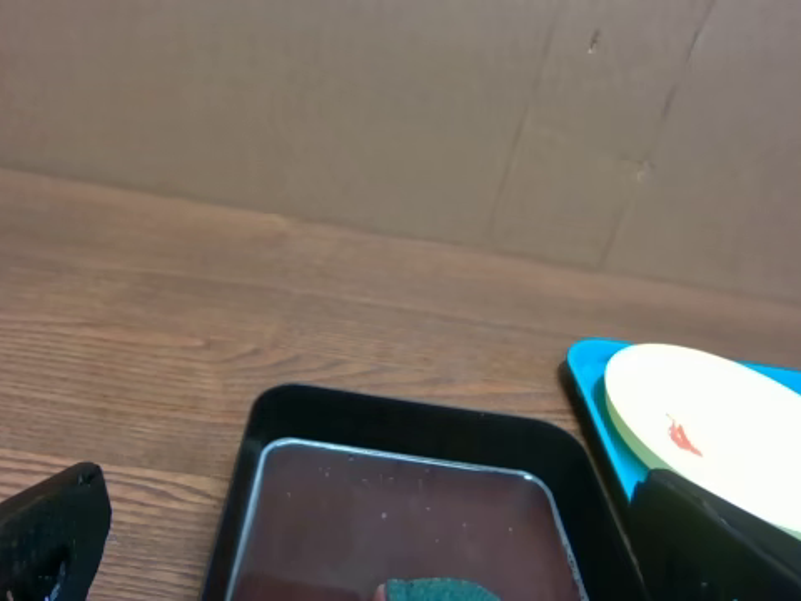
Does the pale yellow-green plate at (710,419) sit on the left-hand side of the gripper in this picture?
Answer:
no
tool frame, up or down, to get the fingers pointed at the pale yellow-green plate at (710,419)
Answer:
down
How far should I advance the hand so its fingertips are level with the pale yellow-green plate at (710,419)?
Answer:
10.3 in
